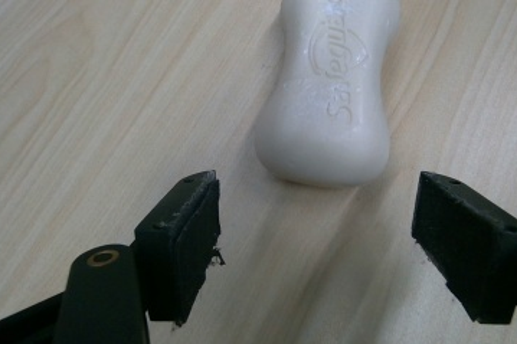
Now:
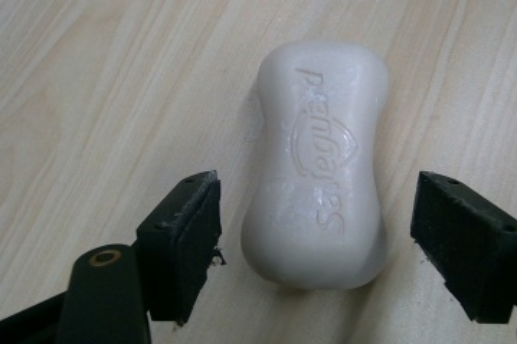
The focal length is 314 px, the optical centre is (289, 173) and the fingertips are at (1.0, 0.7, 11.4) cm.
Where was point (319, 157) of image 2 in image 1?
[333, 60]
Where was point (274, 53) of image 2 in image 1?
out of view
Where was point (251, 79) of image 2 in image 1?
[273, 15]
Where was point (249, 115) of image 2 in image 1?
[270, 45]
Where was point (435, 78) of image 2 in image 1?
[442, 26]
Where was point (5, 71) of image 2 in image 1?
out of view
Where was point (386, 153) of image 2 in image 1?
[393, 84]
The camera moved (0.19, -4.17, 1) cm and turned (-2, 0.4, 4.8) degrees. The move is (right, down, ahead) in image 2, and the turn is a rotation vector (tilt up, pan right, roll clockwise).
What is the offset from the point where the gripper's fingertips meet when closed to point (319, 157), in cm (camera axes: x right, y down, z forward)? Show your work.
Same point in image 1: (333, 60)
Lens distortion: small
With the camera's turn undone = (333, 60) rotated by (2, -0.4, -4.8) degrees = (321, 44)
Parallax in y = 44 - 157 = -113 px
Pixels from centre = 44 - 173 = -129 px
Depth = (focal length · move down - pixels from centre · move ahead) / parallax = (314 · (-4.17) - (-129) · 1) / (-113) = (-1309.38 - (-129)) / (-113) = -1180.38 / (-113) = 10.4 cm
Right of the camera = (x - centre x) · depth / focal length = (319 - 289) · 10.4 / 314 = 1.0 cm
Down from the camera = (y - centre y) · depth / focal length = (157 - 173) · 10.4 / 314 = -0.5 cm
Offset = (right, down, depth) - fingertips = (1.0, -0.5, 10.4) - (1.0, 0.7, 11.4) = (0.0, -1.2, -1.0) cm
If I closed now, would that point be between the fingertips? maybe
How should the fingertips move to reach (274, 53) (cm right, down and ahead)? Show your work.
Same point in image 1: out of view, so can't triangulate
Depth ≈ 12.0 cm
Right of the camera = (x - centre x) · depth / focal length = (274 - 289) · 12.0 / 314 = -0.6 cm
Down from the camera = (y - centre y) · depth / focal length = (53 - 173) · 12.0 / 314 = -4.6 cm
Offset = (right, down, depth) - fingertips = (-0.6, -4.6, 12.0) - (1.0, 0.7, 11.4) = (-1.6, -5.3, 0.6) cm
If I closed now, would that point be between the fingertips? no
